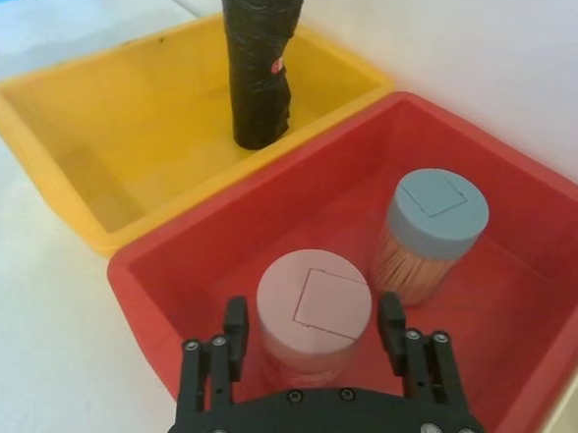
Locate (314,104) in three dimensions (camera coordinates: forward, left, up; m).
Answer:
(0.375, -0.024, 0.109)

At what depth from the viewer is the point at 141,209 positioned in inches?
11.80

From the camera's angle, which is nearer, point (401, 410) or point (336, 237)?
point (401, 410)

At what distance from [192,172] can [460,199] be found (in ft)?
0.690

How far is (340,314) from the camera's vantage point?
0.161m

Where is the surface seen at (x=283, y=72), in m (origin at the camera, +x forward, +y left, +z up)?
(0.311, 0.004, 0.116)

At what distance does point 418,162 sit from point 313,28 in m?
0.175

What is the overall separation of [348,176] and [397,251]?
10.0 cm

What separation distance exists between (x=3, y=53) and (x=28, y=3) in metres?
0.106

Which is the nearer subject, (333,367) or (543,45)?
(333,367)

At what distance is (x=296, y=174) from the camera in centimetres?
25.3

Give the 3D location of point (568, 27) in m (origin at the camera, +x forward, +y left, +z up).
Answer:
(0.225, -0.166, 0.113)

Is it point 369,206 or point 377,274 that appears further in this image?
point 369,206

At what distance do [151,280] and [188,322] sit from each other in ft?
0.163

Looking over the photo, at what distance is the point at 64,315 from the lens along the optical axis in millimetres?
250

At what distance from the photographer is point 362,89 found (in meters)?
0.328

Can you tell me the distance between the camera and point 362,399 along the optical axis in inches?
4.16

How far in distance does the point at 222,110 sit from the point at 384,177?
0.162m

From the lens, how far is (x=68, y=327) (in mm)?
246

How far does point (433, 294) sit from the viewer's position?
0.255 m

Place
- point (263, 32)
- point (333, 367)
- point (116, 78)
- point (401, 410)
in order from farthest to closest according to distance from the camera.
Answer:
point (116, 78) > point (263, 32) > point (333, 367) > point (401, 410)

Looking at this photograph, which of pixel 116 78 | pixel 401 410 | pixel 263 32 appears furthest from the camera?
pixel 116 78

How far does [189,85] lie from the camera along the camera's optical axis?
0.348 meters
